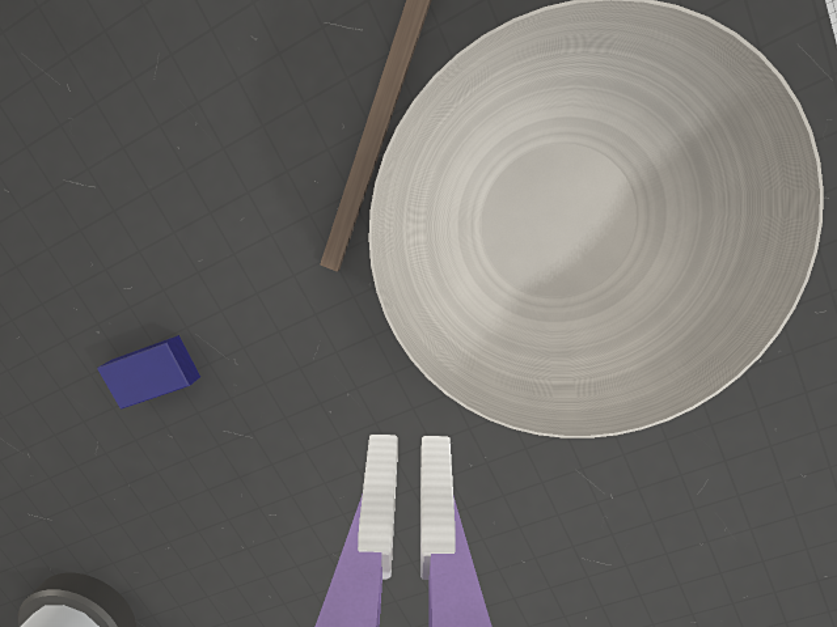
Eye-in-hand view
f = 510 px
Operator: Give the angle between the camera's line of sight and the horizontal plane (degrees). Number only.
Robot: 72
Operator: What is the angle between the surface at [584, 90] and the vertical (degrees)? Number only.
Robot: 51
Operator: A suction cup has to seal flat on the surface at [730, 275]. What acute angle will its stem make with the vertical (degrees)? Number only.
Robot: 60
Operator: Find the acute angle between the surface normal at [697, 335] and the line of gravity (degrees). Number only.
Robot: 61
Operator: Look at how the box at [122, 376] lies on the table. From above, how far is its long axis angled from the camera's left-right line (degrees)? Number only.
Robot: 21
